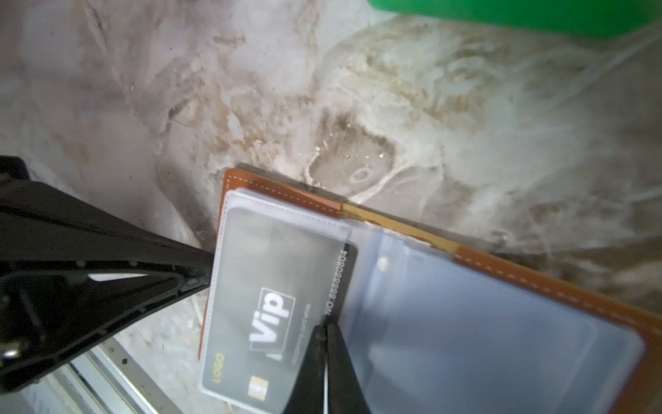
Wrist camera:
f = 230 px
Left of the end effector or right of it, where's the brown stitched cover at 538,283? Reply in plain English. From the hand's current position, the brown stitched cover at 538,283 is to the right.
